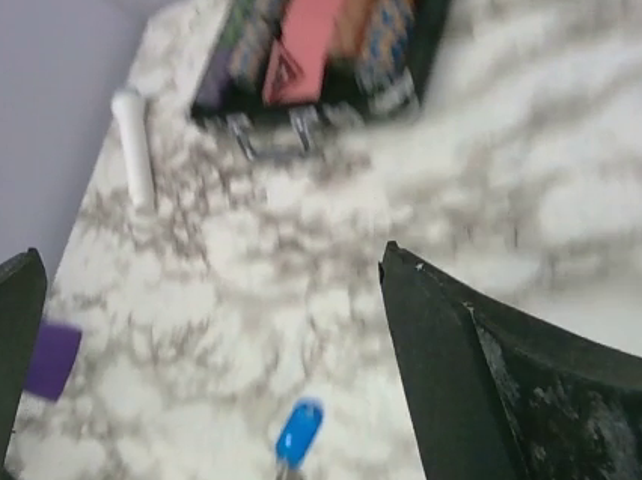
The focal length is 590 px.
In the picture, do the jaws of the gripper sit to the left or to the right of the small blue oblong tag?
=> Left.
Would the fingertips end up short of the small blue oblong tag if the gripper moved forward exactly 2.5 centimetres? (yes/no)
=> Yes.
